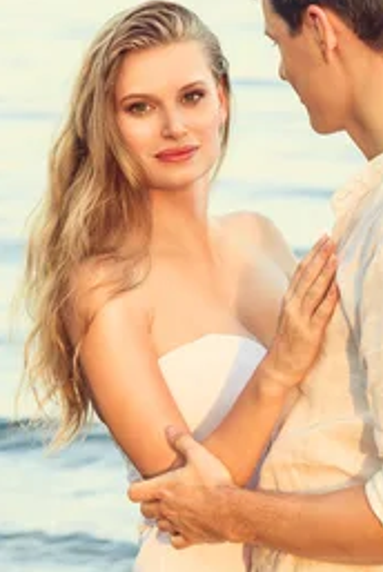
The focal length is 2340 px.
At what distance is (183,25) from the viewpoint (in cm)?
465

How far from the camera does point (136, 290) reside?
456 centimetres

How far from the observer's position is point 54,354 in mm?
4599

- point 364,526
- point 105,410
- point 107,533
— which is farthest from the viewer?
point 107,533

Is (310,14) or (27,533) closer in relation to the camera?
(310,14)

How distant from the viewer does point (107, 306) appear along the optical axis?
4.49 metres

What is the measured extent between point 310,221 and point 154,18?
1110 centimetres

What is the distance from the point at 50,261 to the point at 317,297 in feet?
2.98

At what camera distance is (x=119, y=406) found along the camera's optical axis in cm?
442

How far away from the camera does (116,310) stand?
14.7 ft

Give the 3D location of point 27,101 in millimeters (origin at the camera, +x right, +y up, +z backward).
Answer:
(-1489, 1681, -21260)

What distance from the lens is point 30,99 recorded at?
21322 millimetres

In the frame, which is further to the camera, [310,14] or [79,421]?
[79,421]

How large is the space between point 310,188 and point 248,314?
12.0 m

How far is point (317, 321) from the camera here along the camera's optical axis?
12.6ft

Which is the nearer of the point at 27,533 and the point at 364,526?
the point at 364,526

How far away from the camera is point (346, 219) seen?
3903mm

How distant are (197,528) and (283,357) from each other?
426 millimetres

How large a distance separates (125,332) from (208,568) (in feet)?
1.56

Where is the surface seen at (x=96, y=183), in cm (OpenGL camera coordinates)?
(-19, 20, -461)

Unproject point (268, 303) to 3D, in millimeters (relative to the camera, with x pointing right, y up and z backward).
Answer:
(160, -37, -4874)

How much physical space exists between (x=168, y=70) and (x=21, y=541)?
5.91 m

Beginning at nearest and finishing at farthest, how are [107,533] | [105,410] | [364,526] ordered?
[364,526]
[105,410]
[107,533]
